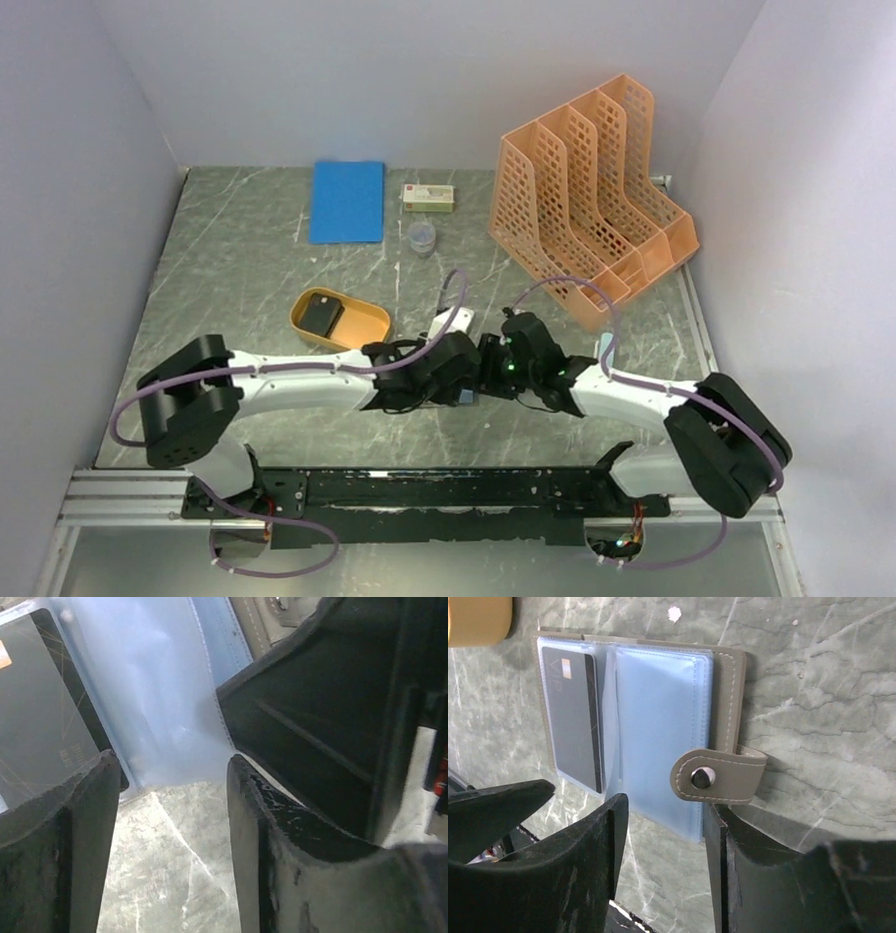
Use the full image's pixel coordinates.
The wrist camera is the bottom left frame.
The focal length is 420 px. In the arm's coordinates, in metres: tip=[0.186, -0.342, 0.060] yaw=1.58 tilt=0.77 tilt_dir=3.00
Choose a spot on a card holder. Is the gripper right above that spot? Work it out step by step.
Card holder: pixel (168, 659)
Spot straight below the gripper: (163, 738)
Error right in the image: about 0.001 m
Error up in the image: about 0.035 m
Image right, in the arm's axes = (cos(yaw), sin(yaw)) = (cos(1.58), sin(1.58)) = (-0.009, 1.000)
Image up, in the arm's axes = (-sin(yaw), cos(yaw)) = (-1.000, -0.009)
Move = error right * image right + error up * image up = 0.001 * (-0.009, 1.000) + 0.035 * (-1.000, -0.009) = (-0.035, 0.001) m
New position = tip + move = (0.186, -0.342) + (-0.035, 0.001) = (0.151, -0.341) m
Length of the move = sqrt((-0.035)^2 + 0.001^2) = 0.035 m
Lined up (within 0.02 m)? 0.035 >= 0.02, so no
